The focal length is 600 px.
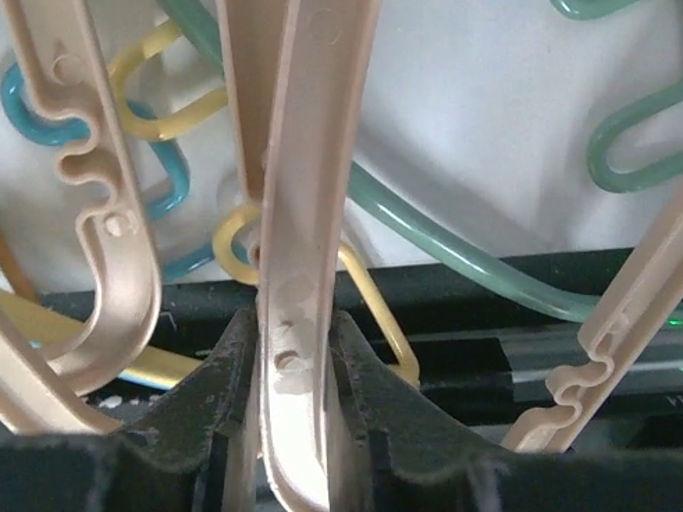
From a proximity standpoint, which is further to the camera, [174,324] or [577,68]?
[174,324]

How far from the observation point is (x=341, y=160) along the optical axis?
114 mm

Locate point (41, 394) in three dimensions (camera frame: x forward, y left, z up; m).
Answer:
(0.137, 0.071, -0.033)

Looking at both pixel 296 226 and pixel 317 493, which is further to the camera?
pixel 317 493

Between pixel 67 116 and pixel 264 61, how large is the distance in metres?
0.042

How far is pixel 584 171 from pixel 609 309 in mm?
37

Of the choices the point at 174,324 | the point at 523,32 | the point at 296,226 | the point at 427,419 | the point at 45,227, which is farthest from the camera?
the point at 174,324

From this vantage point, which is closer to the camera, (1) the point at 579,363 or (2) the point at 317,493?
(2) the point at 317,493

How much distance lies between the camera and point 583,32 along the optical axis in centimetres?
14.5

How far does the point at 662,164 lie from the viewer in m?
0.162

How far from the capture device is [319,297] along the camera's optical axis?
125 mm

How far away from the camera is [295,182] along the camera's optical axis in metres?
0.114

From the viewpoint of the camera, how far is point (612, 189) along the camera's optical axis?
0.163 metres

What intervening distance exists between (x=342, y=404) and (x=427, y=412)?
0.051ft

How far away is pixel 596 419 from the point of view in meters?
0.203

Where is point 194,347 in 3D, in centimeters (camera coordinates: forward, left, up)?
(19.2, 4.8, -3.0)

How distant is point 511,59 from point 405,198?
0.142 ft

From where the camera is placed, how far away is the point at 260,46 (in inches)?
4.79

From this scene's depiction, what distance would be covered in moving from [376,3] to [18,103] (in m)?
0.098

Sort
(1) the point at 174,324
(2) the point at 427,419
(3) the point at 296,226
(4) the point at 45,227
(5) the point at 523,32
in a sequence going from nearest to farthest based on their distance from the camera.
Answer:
(2) the point at 427,419
(3) the point at 296,226
(5) the point at 523,32
(4) the point at 45,227
(1) the point at 174,324

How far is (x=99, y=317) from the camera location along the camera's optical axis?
14.7 cm

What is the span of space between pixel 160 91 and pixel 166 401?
0.289 ft

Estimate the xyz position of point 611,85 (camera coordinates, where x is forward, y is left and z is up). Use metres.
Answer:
(0.152, -0.066, 0.042)
